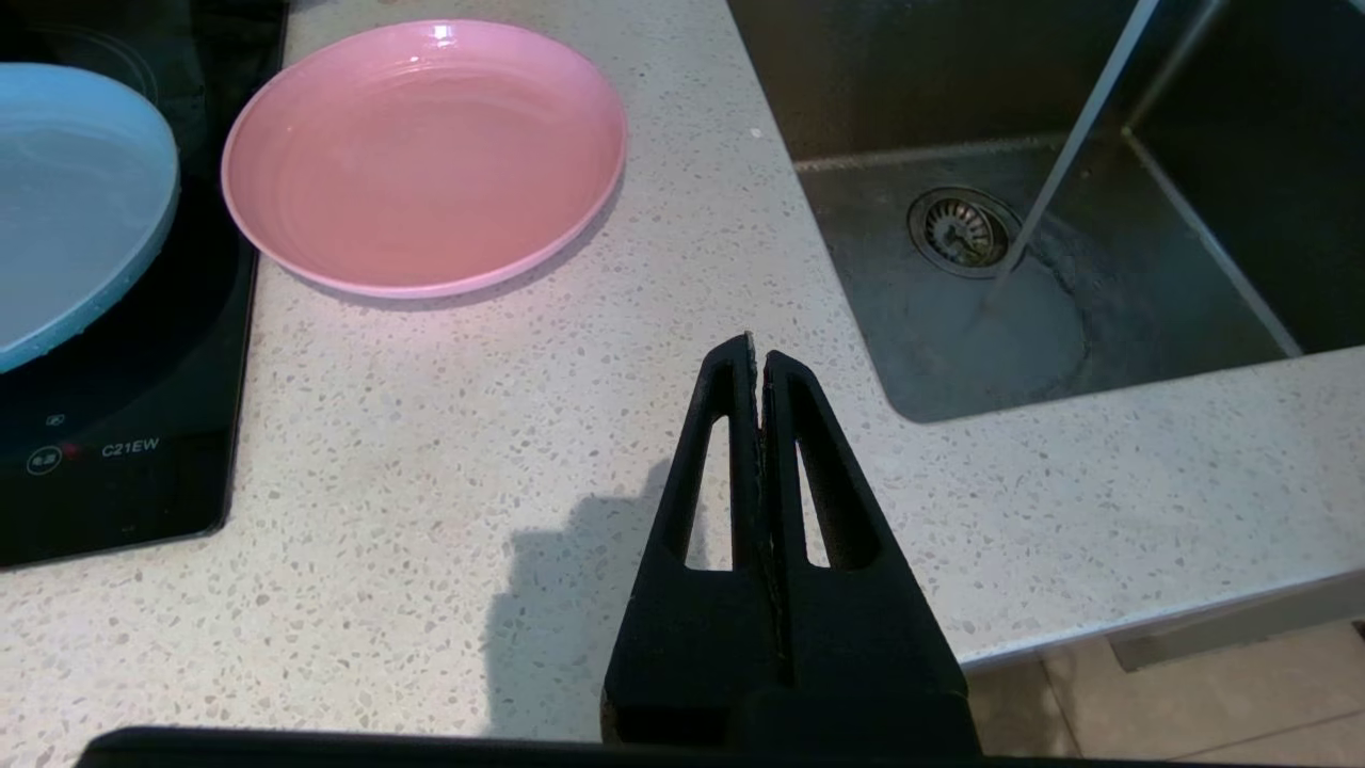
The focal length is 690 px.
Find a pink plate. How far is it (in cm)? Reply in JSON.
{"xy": [426, 153], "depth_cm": 36.5}
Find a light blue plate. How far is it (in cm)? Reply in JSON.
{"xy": [74, 204], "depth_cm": 32.6}
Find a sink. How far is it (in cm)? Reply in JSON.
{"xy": [1065, 244], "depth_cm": 65.1}
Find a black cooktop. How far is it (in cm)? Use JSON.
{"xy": [117, 426], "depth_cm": 27.8}
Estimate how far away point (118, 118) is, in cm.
34.0
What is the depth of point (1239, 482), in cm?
29.8
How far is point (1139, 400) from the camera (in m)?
0.315
